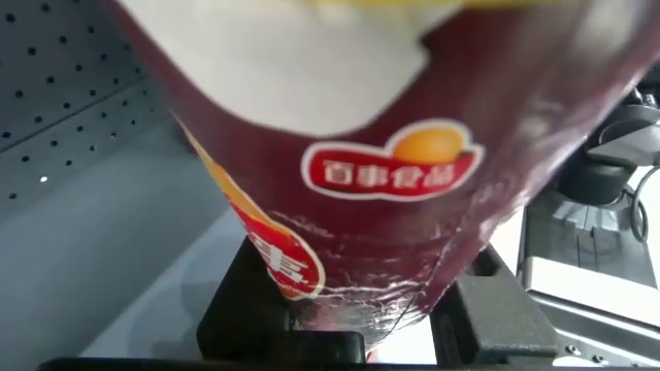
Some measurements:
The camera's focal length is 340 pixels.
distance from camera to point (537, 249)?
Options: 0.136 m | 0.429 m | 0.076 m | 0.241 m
0.429 m
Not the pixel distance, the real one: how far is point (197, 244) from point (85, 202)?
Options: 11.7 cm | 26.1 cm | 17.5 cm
11.7 cm
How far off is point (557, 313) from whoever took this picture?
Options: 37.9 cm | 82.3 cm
37.9 cm
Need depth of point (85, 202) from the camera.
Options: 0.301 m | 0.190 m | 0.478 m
0.301 m
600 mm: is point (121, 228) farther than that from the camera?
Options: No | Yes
No
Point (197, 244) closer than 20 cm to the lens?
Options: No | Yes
No
